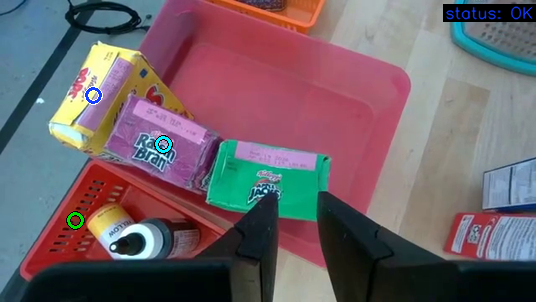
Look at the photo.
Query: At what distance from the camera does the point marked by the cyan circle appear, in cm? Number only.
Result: 18
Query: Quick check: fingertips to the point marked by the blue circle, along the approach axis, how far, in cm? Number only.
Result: 8
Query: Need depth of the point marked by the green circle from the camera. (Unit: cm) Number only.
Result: 25
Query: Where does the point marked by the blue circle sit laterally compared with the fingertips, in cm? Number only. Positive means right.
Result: -13
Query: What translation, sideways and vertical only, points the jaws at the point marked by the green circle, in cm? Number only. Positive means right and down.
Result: -19, 9
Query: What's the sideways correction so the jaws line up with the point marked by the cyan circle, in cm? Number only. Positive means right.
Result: -8
